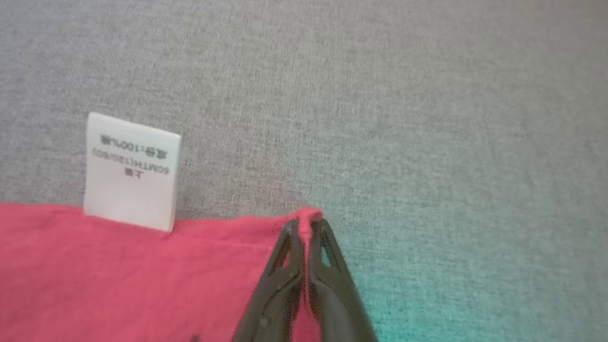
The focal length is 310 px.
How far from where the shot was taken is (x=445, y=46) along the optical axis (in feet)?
0.529

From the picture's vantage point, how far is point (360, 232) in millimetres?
107

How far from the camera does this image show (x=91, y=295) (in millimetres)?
87

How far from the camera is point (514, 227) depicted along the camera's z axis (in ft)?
0.373

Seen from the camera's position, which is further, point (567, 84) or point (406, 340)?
point (567, 84)

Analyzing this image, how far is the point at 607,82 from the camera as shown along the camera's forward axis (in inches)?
6.40

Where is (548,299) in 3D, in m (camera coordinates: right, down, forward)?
(0.085, 0.045, 0.102)

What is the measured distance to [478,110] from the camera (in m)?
0.140

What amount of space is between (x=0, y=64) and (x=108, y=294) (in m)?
0.118

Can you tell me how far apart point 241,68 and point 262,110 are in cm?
2.5

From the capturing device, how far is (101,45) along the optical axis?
0.141m

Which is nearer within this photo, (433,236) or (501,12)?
(433,236)

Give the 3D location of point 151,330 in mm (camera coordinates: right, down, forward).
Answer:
(-44, 46, 84)

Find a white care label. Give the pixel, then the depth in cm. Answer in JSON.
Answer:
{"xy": [132, 171], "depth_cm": 9.0}

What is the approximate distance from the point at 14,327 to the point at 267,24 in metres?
0.153

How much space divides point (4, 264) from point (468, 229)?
0.154m

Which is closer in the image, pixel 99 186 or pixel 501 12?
pixel 99 186

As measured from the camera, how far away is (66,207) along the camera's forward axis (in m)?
0.099
